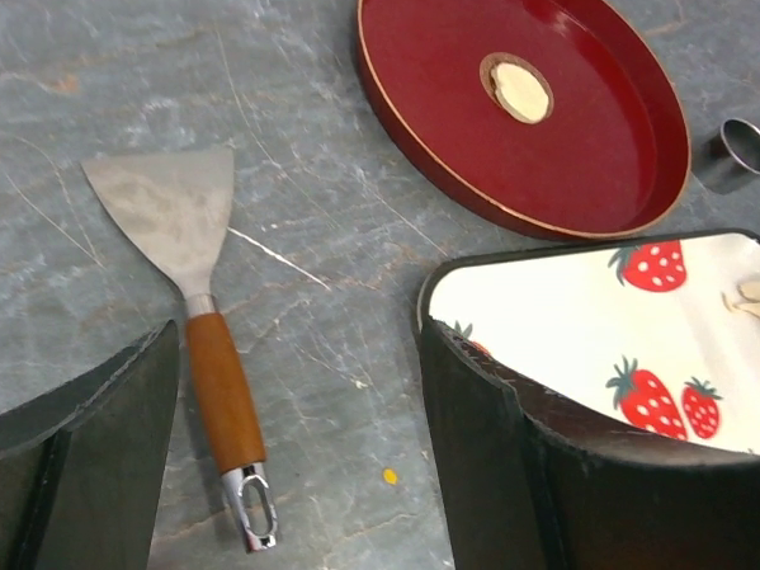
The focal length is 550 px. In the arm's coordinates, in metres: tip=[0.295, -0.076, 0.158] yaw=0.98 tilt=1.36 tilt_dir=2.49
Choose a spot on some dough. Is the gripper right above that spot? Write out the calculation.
Dough: at (523, 97)
Going straight down, the gripper lands at: (231, 424)
Error right in the picture ≈ 0.221 m
Error up in the picture ≈ 0.271 m
Picture right, in the arm's axes = (cos(yaw), sin(yaw)) = (cos(0.98), sin(0.98)) = (0.557, 0.830)
Picture up, in the arm's axes = (-sin(yaw), cos(yaw)) = (-0.830, 0.557)
Move = error right · picture right + error up · picture up = 0.221 · (0.557, 0.830) + 0.271 · (-0.830, 0.557) = (-0.102, 0.334) m
Target = tip + move = (0.295, -0.076) + (-0.102, 0.334) = (0.193, 0.258) m
Distance to move = √((-0.102)² + 0.334²) = 0.349 m
Lined up (within 0.02 m)? 0.349 ≥ 0.02, so no
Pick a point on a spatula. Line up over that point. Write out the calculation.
Spatula: at (164, 192)
Going straight down, the gripper lands at: (231, 424)
Error right in the picture ≈ -0.044 m
Error up in the picture ≈ 0.132 m
Picture right, in the arm's axes = (cos(yaw), sin(yaw)) = (cos(0.98), sin(0.98)) = (0.557, 0.830)
Picture up, in the arm's axes = (-sin(yaw), cos(yaw)) = (-0.830, 0.557)
Move = error right · picture right + error up · picture up = -0.044 · (0.557, 0.830) + 0.132 · (-0.830, 0.557) = (-0.134, 0.037) m
Target = tip + move = (0.295, -0.076) + (-0.134, 0.037) = (0.161, -0.039) m
Distance to move = √((-0.134)² + 0.037²) = 0.139 m
Lined up before moving (within 0.02 m)? 0.139 ≥ 0.02, so no
